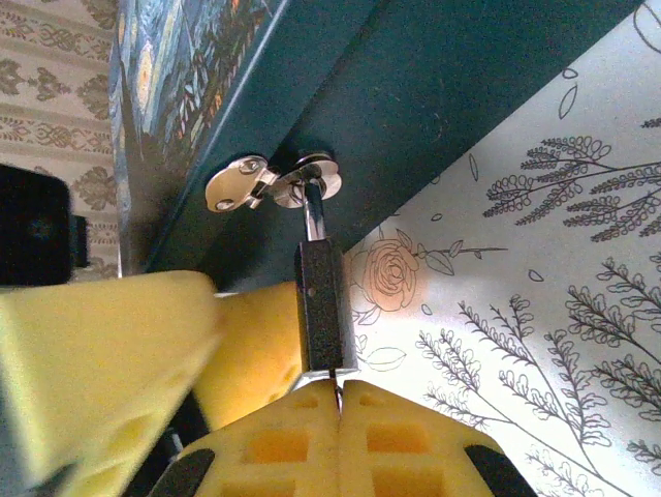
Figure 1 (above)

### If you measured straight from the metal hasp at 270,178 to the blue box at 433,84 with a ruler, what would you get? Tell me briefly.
Just about 4.2 cm.

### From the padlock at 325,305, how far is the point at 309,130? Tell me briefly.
Straight line: 3.9 cm.

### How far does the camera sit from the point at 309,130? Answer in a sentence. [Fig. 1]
The camera is 9.0 cm from the point at 309,130.

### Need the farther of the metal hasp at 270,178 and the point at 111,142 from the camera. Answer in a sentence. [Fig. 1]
That's the point at 111,142.

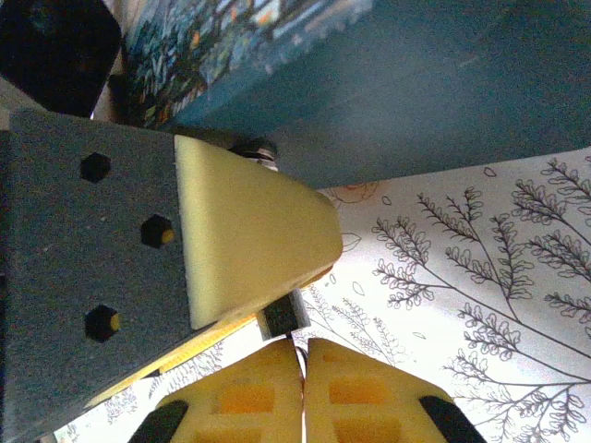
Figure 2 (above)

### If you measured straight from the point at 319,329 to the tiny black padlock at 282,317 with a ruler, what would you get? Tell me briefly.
Estimated: 6.9 cm.

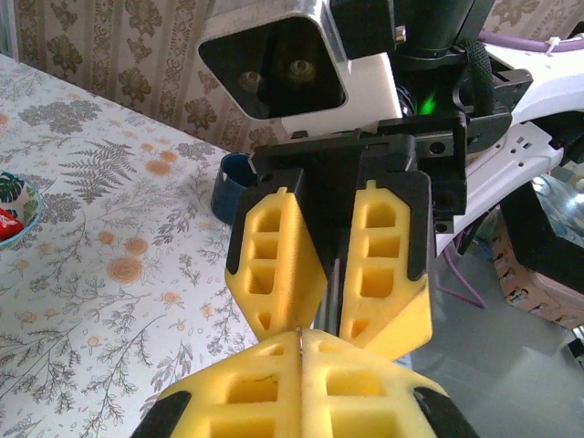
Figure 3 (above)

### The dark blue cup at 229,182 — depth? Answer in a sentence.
The dark blue cup at 229,182 sits about 51.1 cm away.

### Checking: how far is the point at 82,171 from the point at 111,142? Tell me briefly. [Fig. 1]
6.3 cm

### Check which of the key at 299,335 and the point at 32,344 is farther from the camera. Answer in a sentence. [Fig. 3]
The point at 32,344 is deeper.

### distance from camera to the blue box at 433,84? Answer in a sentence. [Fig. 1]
I'd estimate 8.9 cm.

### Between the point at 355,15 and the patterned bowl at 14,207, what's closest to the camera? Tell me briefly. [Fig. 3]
The point at 355,15, by the look of it.

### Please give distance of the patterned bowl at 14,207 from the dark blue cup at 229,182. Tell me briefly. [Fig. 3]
Looks like 25.7 cm.

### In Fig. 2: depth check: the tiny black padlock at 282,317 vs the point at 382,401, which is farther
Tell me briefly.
Probably the tiny black padlock at 282,317.

